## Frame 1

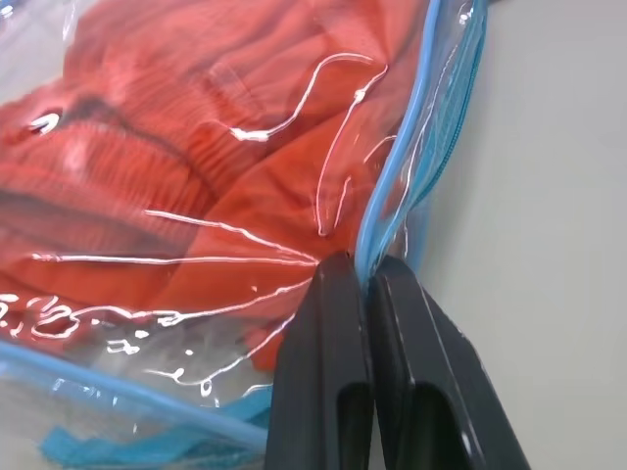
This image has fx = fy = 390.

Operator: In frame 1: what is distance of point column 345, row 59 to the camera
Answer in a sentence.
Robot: The depth is 12.8 cm.
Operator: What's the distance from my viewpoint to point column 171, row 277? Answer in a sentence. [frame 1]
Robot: It's 11.2 cm away.
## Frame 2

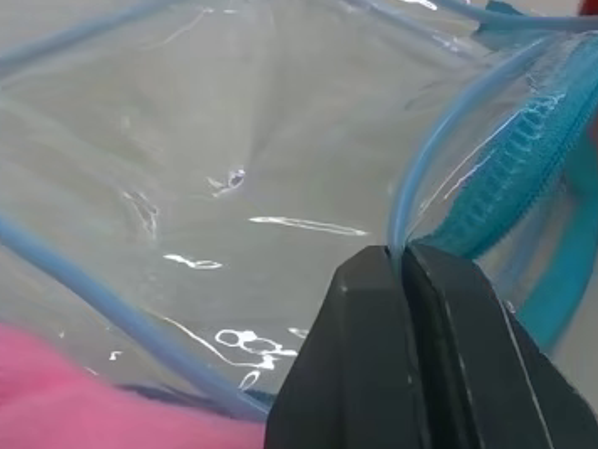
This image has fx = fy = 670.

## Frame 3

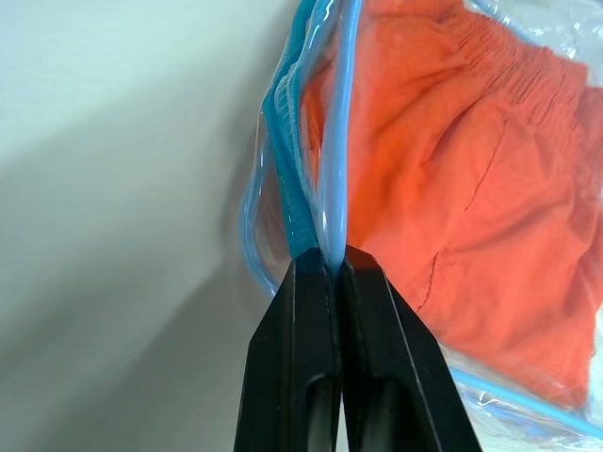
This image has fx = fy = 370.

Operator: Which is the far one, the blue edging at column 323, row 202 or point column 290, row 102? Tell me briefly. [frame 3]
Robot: Point column 290, row 102.
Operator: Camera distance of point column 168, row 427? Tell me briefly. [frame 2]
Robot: Estimated at 7.7 cm.
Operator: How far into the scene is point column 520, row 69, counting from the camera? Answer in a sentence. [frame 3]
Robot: The camera is 18.6 cm from point column 520, row 69.
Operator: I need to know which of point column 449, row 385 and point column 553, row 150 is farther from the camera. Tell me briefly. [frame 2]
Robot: Farther: point column 553, row 150
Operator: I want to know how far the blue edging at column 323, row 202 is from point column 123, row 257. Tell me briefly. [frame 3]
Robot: Approximately 6.8 cm.
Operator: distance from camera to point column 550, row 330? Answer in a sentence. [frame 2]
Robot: I'd estimate 17.9 cm.
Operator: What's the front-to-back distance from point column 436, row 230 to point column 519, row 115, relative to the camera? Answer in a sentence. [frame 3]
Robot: It's 4.3 cm farther away.
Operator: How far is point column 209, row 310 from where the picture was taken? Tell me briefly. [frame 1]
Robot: Estimated at 10.6 cm.
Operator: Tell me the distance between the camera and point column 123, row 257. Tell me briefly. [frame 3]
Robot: About 11.5 cm from the camera.
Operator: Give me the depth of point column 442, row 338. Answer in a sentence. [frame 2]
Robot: It's 6.8 cm away.
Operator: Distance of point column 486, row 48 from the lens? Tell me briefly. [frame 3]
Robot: About 17.8 cm.
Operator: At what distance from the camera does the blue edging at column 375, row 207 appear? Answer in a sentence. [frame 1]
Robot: The blue edging at column 375, row 207 sits about 8.8 cm away.
